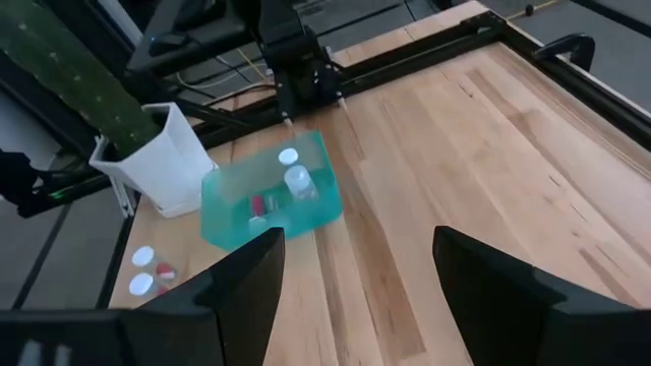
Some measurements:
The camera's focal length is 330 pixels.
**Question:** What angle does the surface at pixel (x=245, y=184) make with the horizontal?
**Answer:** ~78 deg

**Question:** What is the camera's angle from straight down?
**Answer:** ~44 deg

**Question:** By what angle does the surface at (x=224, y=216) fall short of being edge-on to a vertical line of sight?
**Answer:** ~4 deg

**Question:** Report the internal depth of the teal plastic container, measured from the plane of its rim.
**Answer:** ~6 cm

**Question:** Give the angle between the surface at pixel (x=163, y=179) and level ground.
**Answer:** ~85 deg

